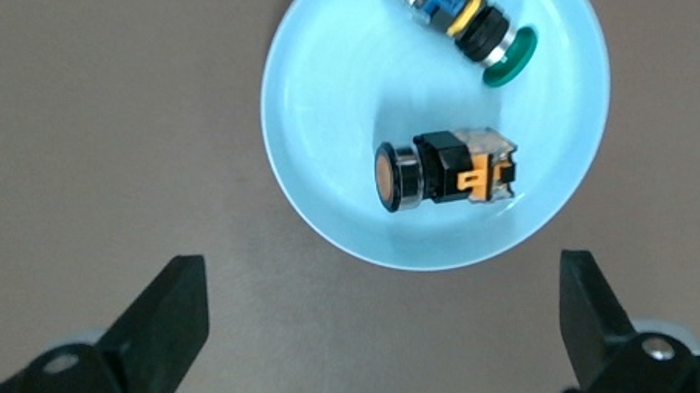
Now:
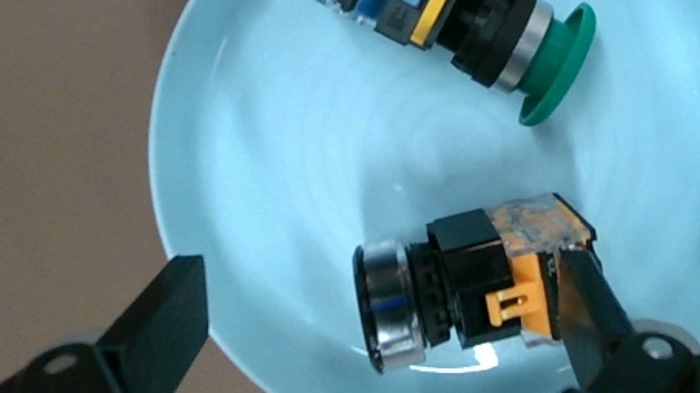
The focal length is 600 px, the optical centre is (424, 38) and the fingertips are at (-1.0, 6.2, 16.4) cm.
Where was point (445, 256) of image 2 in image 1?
[438, 151]
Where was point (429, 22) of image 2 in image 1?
[460, 26]
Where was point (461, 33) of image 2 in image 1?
[471, 33]
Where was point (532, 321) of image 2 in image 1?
[478, 190]
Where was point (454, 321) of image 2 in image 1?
[435, 187]
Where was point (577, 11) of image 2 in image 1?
[524, 30]
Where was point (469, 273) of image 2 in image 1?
[452, 161]
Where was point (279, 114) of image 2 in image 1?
[337, 58]
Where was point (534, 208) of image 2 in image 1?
[477, 134]
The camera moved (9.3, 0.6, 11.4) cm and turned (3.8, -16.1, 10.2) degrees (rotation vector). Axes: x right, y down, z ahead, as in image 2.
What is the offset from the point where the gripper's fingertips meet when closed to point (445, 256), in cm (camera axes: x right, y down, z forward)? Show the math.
Match in image 1: (438, 151)
Lens distortion: small
Without the rotation = (438, 151) rotated by (-3.8, 16.1, -10.2) degrees = (639, 180)
Disparity in x = 639 - 445 = 194 px
Pixels from centre = 639 - 424 = 215 px
Depth = (focal length × move right - pixels from centre × move ahead) / disparity = (600 × 9.3 - 215 × 11.4) / 194 = (5580 - 2451) / 194 = 3129 / 194 = 16.1 cm
Right of the camera = (x - centre x) × depth / focal length = (445 - 424) × 16.1 / 600 = 0.6 cm
Down from the camera = (y - centre y) × depth / focal length = (256 - 38) × 16.1 / 600 = 5.8 cm
From the fingertips = (right, down, depth) - fingertips = (0.6, 5.8, 16.1) - (-1.0, 6.2, 16.4) = (1.6, -0.4, -0.3) cm
Between the fingers? yes
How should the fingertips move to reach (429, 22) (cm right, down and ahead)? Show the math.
Match in image 1: (460, 26)
Lens distortion: small
Without the rotation = (460, 26) rotated by (-3.8, 16.1, -10.2) degrees = (637, 44)
Disparity in x = 637 - 429 = 208 px
Pixels from centre = 637 - 424 = 213 px
Depth = (focal length × move right - pixels from centre × move ahead) / disparity = (600 × 9.3 - 213 × 11.4) / 208 = (5580 - 2428.2) / 208 = 3151.8 / 208 = 15.2 cm
Right of the camera = (x - centre x) × depth / focal length = (429 - 424) × 15.2 / 600 = 0.1 cm
Down from the camera = (y - centre y) × depth / focal length = (22 - 38) × 15.2 / 600 = -0.4 cm
From the fingertips = (right, down, depth) - fingertips = (0.1, -0.4, 15.2) - (-1.0, 6.2, 16.4) = (1.1, -6.6, -1.2) cm
Between the fingers? no
